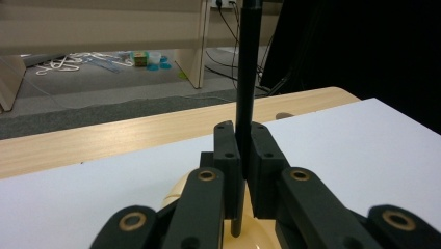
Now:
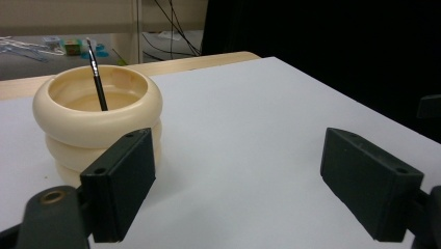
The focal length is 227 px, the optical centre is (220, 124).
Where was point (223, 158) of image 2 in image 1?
out of view
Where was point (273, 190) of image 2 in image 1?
out of view
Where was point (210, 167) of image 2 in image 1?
out of view
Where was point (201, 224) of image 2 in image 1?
out of view
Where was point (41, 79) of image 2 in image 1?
[129, 123]
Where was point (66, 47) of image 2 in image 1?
[135, 59]
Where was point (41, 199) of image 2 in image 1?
on the gripper
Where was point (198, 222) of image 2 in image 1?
out of view
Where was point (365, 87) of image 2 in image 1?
out of view
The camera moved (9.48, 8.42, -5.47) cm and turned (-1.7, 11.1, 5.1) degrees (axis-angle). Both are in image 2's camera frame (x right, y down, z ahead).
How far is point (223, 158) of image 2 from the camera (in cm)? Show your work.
Match in image 1: out of view, so can't triangulate
Depth by eye ≈ 29.5 cm
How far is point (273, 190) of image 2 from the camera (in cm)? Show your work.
Match in image 1: out of view, so can't triangulate
Depth by eye ≈ 26.8 cm
